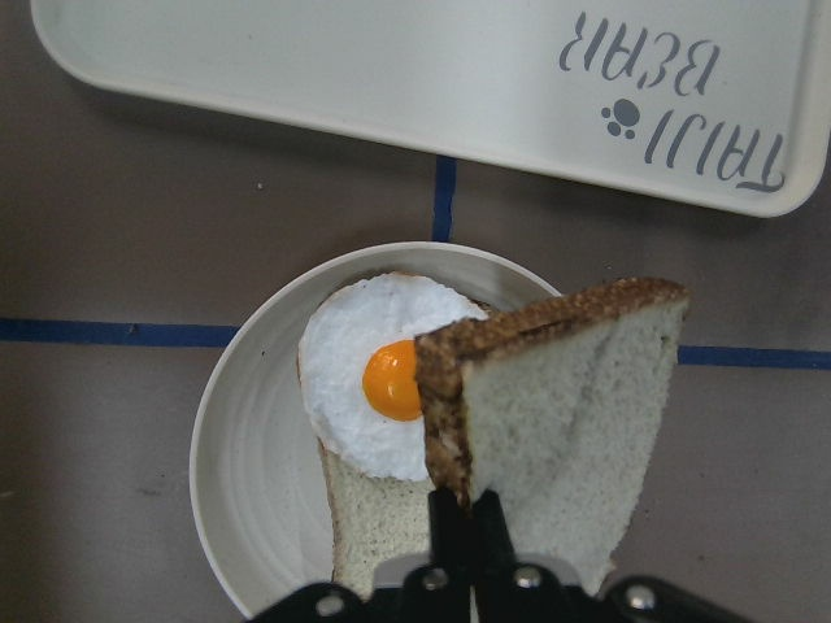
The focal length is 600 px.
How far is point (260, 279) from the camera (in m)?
0.276
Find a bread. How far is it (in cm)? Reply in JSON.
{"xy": [543, 396], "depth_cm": 15.8}
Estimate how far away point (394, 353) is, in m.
0.257
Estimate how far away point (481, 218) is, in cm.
29.3
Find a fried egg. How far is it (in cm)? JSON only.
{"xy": [356, 351], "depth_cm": 25.7}
